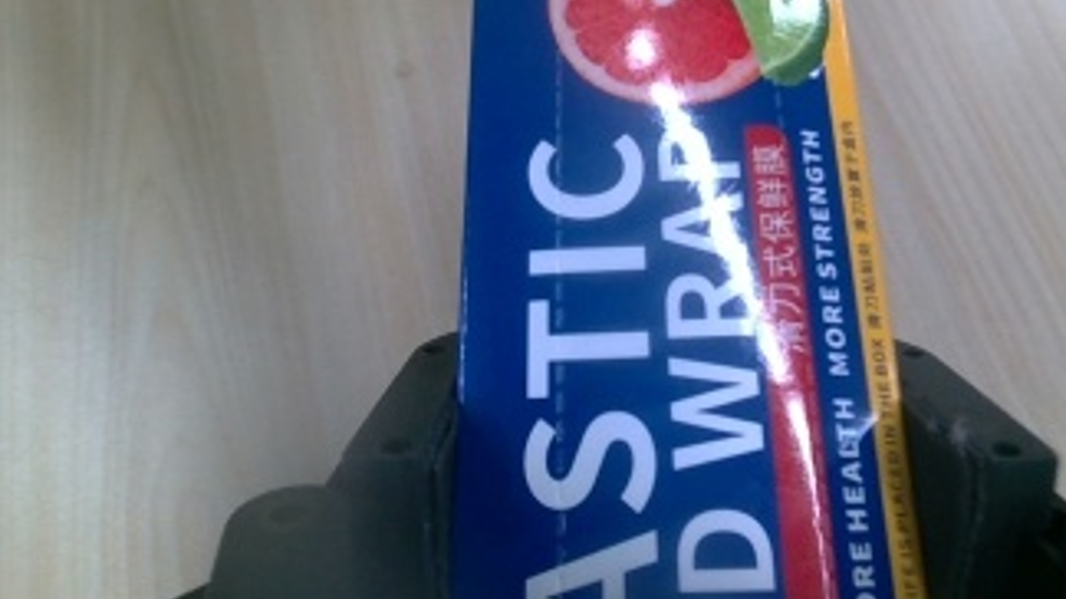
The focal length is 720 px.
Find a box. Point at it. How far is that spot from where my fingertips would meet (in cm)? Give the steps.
Where the fingertips would meet: pixel (657, 380), depth ≈ 11.2 cm
Box: pixel (685, 564), depth ≈ 6.4 cm
Forward = object depth − fingertip depth = 6.4 − 11.2 = -4.8 cm
Right of the fingertips ≈ -0.1 cm
Down from the fingertips ≈ 1.4 cm
Distance = √(forward² + right² + down²) = √((-4.8)² + (-0.1)² + 1.4²) = 5.0 cm
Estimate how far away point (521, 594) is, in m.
0.065
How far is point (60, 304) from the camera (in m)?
0.195
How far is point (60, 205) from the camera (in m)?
0.205
